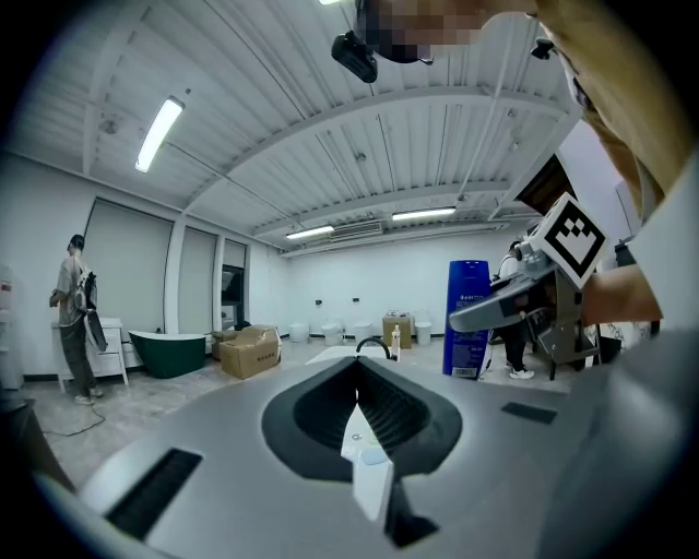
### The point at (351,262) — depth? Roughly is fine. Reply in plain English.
In camera coordinates, the point at (351,262) has a depth of 4.39 m.

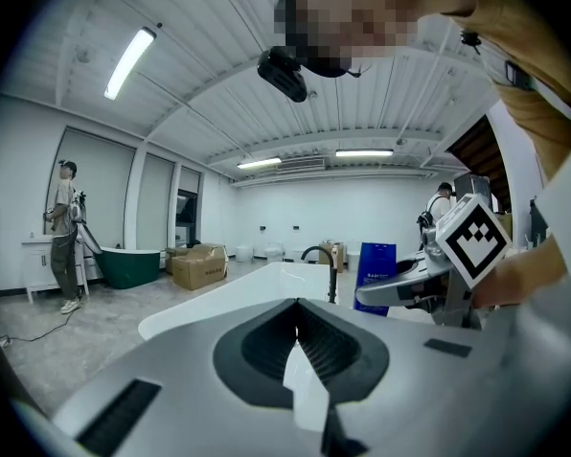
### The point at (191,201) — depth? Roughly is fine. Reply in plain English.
In camera coordinates, the point at (191,201) has a depth of 3.57 m.

